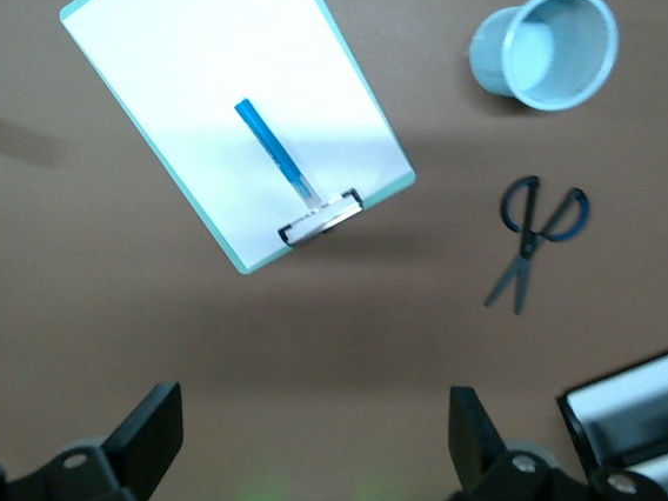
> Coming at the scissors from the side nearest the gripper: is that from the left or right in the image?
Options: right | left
left
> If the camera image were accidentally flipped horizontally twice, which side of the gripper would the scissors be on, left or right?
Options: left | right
right
